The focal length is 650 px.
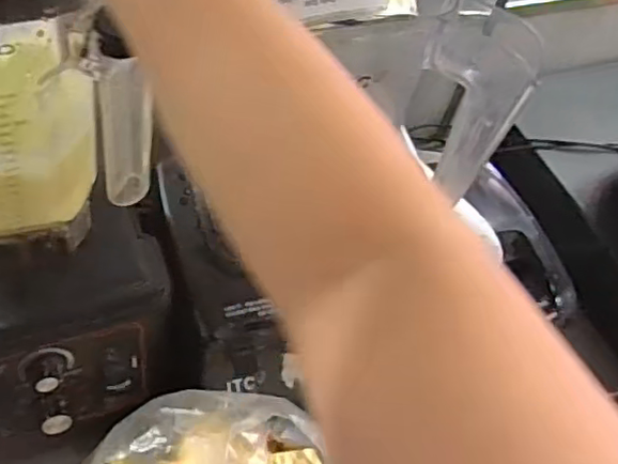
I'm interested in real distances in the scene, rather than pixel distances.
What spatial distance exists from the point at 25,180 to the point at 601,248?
1.947 feet

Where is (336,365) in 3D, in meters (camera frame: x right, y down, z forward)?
(0.006, 0.041, 0.211)

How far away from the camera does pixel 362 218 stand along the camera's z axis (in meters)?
0.211

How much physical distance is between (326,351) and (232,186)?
6.4 centimetres

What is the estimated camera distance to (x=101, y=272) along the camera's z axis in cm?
47.6

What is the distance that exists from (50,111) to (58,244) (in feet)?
0.449

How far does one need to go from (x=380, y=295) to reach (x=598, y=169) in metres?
0.630

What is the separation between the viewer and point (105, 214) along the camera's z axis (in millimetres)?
478

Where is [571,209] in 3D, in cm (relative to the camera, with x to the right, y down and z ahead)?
(27.3, -3.0, 75.6)

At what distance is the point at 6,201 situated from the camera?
0.374 meters

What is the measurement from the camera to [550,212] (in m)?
0.770

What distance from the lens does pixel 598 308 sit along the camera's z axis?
2.439ft

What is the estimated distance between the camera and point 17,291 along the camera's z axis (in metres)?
0.442

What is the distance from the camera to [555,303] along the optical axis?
0.614 metres

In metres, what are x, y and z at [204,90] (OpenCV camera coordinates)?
(-0.038, -0.051, 0.223)

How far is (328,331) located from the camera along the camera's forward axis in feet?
0.701
